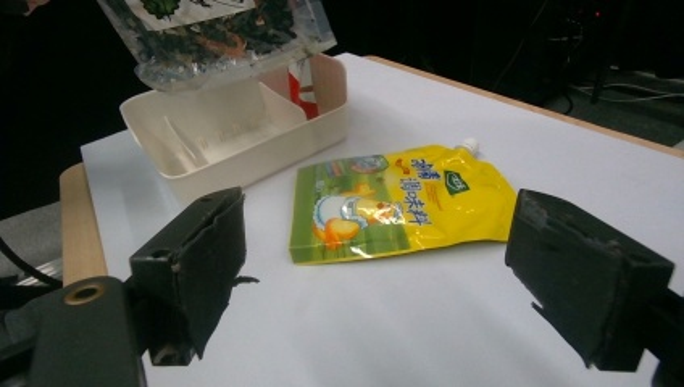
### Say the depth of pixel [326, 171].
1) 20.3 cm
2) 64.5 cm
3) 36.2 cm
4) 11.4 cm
3) 36.2 cm

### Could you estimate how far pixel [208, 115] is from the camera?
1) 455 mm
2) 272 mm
1) 455 mm

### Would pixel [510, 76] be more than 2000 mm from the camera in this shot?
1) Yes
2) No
2) No

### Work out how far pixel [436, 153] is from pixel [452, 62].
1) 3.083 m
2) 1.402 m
2) 1.402 m

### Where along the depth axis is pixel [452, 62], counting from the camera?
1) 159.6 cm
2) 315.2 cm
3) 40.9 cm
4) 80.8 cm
1) 159.6 cm

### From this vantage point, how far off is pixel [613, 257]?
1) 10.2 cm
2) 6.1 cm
2) 6.1 cm

